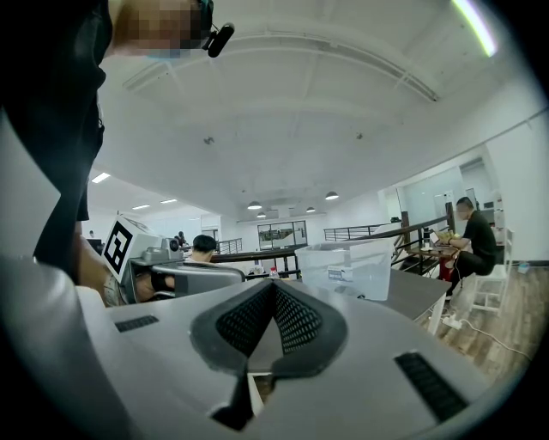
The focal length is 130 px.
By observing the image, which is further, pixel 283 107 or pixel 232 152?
pixel 232 152

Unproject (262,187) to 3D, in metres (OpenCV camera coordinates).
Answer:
(-0.615, -1.342, 5.798)

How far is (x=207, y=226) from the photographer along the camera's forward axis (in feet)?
18.763

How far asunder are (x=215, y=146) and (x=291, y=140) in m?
2.019

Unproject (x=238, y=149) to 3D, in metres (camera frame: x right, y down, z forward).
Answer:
(-1.045, -1.872, 3.297)

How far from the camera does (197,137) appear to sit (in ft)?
8.127

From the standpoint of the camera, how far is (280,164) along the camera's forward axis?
14.118ft

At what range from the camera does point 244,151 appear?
3.425 metres

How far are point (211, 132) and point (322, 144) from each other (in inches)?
120.43

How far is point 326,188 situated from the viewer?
6392 millimetres

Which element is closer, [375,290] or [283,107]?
[375,290]

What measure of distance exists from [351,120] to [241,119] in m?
2.638

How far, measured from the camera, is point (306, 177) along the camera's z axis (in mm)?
5389

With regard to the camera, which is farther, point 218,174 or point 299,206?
point 299,206

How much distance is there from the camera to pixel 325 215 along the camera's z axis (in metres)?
8.764

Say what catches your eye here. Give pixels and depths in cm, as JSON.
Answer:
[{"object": "basket", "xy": [348, 268], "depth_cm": 66.2}]

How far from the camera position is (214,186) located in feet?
14.696

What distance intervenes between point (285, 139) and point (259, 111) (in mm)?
1120
